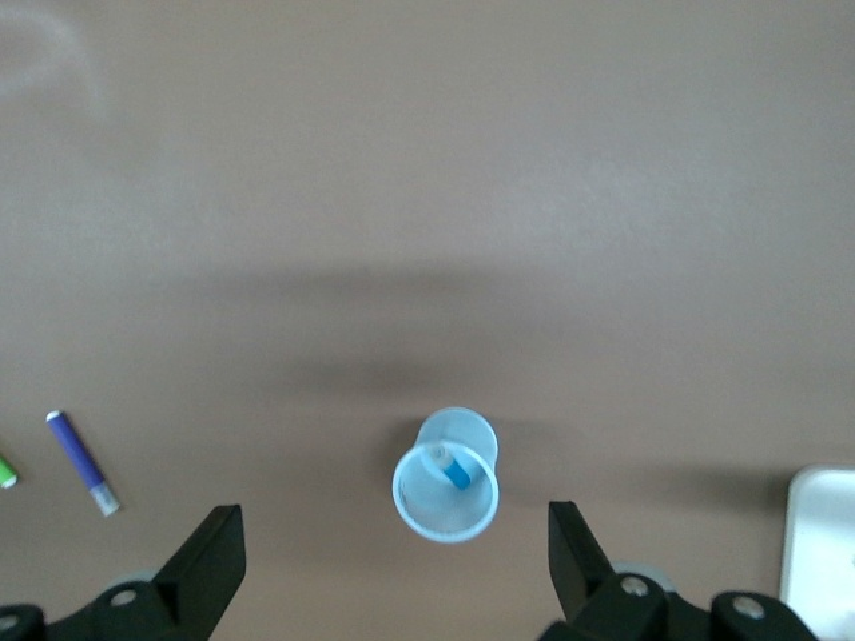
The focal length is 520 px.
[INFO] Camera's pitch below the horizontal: 77 degrees
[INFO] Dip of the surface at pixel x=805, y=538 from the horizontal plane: 3 degrees
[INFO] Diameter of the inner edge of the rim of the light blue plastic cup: 8.3 centimetres
